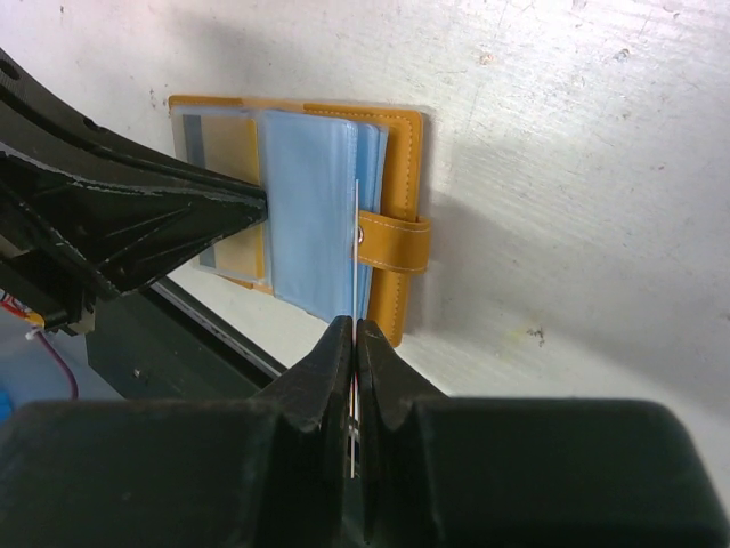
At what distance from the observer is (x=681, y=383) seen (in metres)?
0.155

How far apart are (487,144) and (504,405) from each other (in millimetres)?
149

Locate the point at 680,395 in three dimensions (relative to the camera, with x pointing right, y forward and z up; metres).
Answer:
(0.112, 0.156, -0.043)

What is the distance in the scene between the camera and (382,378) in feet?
0.302

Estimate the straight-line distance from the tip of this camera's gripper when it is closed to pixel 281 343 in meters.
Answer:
0.131

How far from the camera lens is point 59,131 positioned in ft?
0.560

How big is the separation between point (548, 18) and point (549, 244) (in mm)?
75

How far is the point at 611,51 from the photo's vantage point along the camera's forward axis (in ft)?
0.448

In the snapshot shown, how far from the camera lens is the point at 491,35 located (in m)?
0.154

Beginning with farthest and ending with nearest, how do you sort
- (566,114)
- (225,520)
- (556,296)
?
1. (556,296)
2. (566,114)
3. (225,520)

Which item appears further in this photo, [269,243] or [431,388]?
[269,243]

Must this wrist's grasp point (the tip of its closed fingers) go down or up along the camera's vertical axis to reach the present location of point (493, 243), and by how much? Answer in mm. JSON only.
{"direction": "up", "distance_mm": 30}

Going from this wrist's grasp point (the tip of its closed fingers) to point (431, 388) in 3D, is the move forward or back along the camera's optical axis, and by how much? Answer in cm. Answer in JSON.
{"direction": "back", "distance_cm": 6.2}

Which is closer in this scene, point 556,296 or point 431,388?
point 431,388

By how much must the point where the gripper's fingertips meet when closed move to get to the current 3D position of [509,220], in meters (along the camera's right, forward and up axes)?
(0.059, 0.022, 0.038)

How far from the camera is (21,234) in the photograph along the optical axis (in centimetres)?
16.0

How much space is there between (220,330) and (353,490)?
0.445 ft

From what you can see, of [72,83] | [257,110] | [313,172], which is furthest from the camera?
[72,83]

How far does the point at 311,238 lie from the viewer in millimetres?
212

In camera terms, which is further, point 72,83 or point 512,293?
point 72,83

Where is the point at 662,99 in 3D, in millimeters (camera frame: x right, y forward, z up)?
(90, 134, 52)

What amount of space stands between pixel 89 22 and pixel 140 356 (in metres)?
0.247

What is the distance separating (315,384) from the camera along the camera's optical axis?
0.289 ft

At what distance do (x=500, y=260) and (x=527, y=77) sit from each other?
0.220ft

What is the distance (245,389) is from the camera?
30.5 cm

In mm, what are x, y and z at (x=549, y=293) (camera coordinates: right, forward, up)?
(71, 171, -8)
